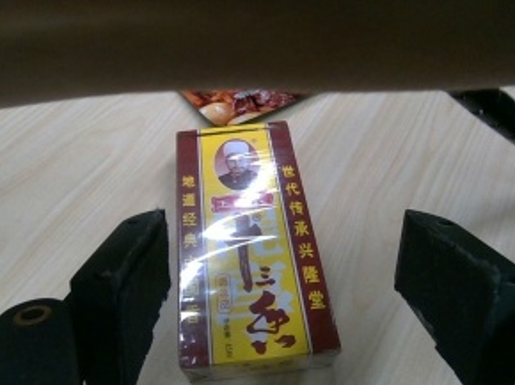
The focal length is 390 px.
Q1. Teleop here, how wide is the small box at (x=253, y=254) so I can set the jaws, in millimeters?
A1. 56 mm

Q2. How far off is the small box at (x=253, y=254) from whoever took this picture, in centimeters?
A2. 15.8 cm

